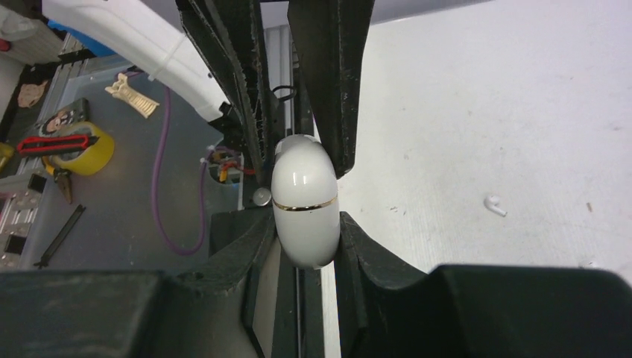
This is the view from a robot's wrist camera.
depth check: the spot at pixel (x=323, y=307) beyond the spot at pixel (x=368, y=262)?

Yes

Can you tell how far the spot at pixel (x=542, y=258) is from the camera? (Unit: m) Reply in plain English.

Roughly 0.388 metres.

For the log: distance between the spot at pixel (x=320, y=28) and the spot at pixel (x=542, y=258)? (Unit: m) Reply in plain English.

I'd say 0.419 metres.

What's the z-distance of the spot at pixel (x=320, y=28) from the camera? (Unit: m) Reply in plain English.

I'd say 0.108 metres.

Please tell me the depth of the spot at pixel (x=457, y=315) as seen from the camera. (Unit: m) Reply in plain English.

It's roughly 0.032 metres from the lens.

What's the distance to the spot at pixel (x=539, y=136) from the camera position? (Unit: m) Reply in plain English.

I'd estimate 0.451 metres.

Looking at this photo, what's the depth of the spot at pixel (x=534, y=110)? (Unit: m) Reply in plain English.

Its depth is about 0.468 metres.

